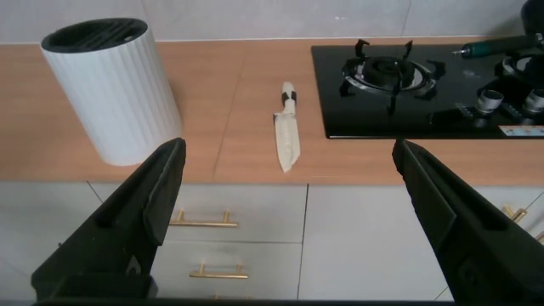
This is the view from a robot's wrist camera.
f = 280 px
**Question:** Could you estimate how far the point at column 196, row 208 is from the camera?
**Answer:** 540mm

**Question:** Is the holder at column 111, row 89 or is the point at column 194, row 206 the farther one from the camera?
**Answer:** the point at column 194, row 206

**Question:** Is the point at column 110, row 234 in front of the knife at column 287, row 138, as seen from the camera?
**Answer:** yes

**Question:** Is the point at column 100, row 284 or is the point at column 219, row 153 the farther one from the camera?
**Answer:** the point at column 219, row 153

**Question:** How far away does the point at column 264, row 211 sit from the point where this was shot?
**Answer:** 544mm

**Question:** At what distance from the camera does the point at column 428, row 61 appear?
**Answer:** 682mm

